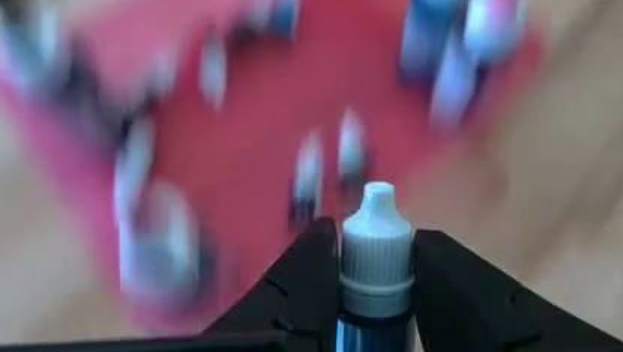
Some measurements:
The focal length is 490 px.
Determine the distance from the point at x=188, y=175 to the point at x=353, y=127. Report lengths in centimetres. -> 10.5 cm.
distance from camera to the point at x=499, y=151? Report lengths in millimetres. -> 302 mm.
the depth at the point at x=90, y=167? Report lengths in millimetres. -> 297 mm.
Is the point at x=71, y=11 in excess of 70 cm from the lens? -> No.
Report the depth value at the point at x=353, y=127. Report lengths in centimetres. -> 30.7 cm.
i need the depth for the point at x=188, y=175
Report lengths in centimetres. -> 29.5 cm.
